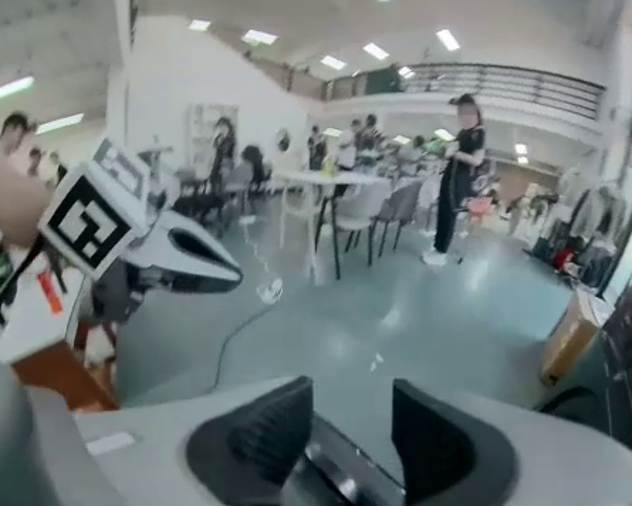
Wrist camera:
Can you tell how much farther the camera is from point (384, 80) than from point (229, 185)? Answer in a sentence. -> Along the depth axis, point (384, 80) lies beyond point (229, 185) by 1.30 meters.
Guess how far point (423, 360) is from the lens. Answer in a sentence. -> The z-distance from the camera to point (423, 360) is 0.97 meters.
depth of point (298, 103)
Answer in a sentence. -> Relative to the camera, point (298, 103) sits at a depth of 4.69 meters.
Please tell me the depth of point (358, 320) as seen from the camera. Answer in a sentence. -> Seen from the camera, point (358, 320) lies at a depth of 1.28 meters.
